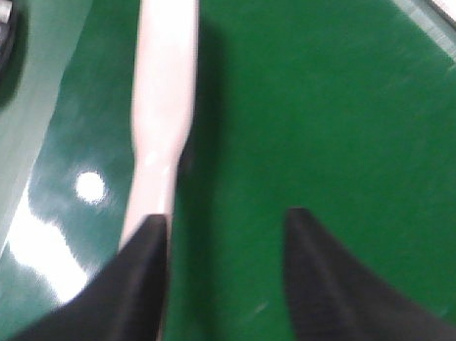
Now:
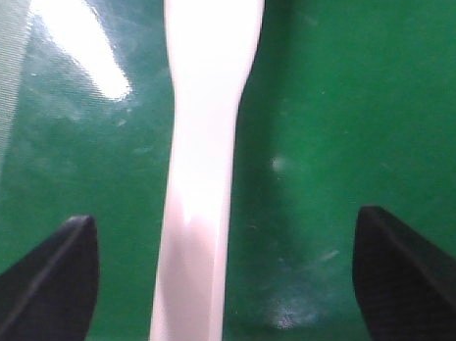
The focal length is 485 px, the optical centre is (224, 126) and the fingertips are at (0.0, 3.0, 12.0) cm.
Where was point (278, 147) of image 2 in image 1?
[215, 223]
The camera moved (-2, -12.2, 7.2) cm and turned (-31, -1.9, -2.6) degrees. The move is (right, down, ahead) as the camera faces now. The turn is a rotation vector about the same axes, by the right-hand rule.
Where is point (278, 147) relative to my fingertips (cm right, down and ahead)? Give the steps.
In image 1: (215, 223)
Lens distortion: small
Corrected for the turn = (215, 223) rotated by (31, 1.9, 2.6) degrees = (233, -48)
Parallax in y = -48 - 147 = -195 px
Pixels from centre = -48 - 126 = -174 px
Depth = (focal length * move down - pixels from centre * move ahead) / parallax = (485 * (-12.2) - (-174) * 7.2) / (-195) = (-5917 - (-1252.8)) / (-195) = -4664.2 / (-195) = 23.9 cm
Right of the camera = (x - centre x) * depth / focal length = (278 - 224) * 23.9 / 485 = 2.7 cm
Down from the camera = (y - centre y) * depth / focal length = (147 - 126) * 23.9 / 485 = 1.0 cm
Offset = (right, down, depth) - fingertips = (2.7, 1.0, 23.9) - (0.0, 3.0, 12.0) = (2.7, -2.0, 11.9) cm
Would closing now pinch that exact spot? no
